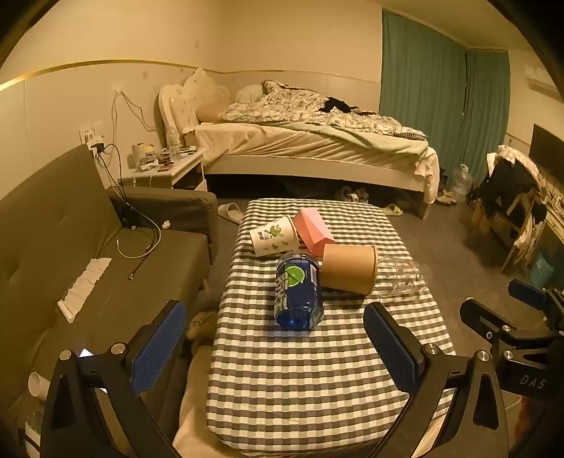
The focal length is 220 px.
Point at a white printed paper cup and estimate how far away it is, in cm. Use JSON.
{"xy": [277, 236], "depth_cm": 39.1}
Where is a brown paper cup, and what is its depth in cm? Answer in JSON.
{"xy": [349, 267], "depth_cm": 31.5}
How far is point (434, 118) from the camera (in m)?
2.156
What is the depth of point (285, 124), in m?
1.313
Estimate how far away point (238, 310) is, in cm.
32.4
